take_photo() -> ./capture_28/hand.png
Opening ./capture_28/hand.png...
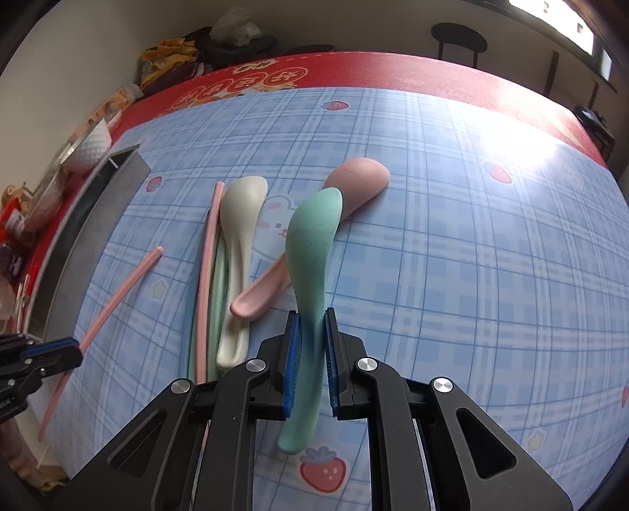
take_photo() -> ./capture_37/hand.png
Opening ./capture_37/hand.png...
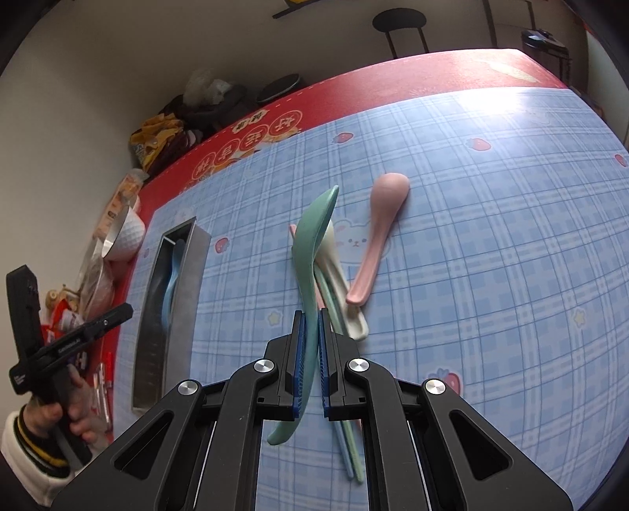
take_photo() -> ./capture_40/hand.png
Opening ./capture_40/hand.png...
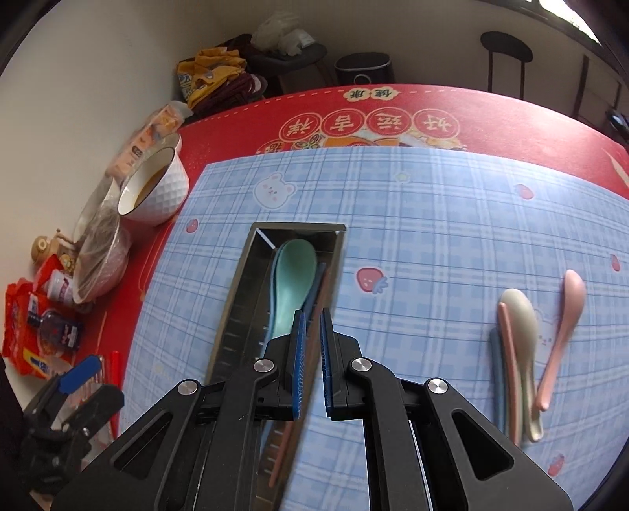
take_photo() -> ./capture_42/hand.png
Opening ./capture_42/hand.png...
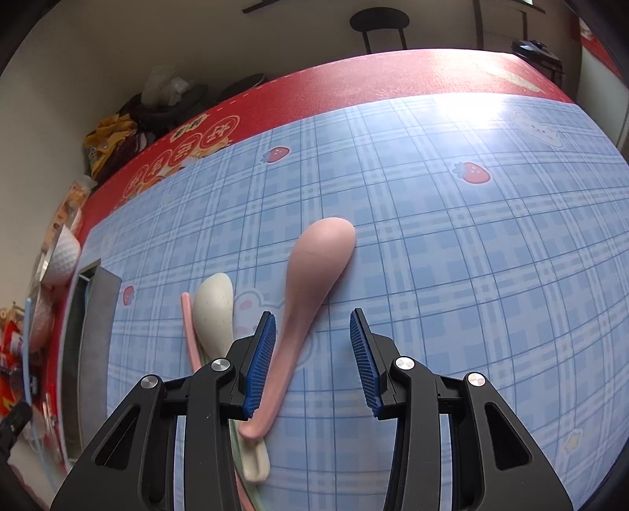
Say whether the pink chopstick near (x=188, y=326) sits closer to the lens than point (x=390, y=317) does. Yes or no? No
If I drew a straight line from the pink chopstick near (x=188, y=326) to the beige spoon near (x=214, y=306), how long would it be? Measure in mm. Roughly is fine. 28 mm
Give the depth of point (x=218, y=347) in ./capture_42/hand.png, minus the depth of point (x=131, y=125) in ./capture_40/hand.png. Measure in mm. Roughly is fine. -395 mm
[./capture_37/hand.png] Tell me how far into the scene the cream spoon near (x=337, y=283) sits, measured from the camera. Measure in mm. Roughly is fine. 211 mm
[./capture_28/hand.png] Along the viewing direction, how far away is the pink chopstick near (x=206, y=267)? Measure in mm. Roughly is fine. 145 mm
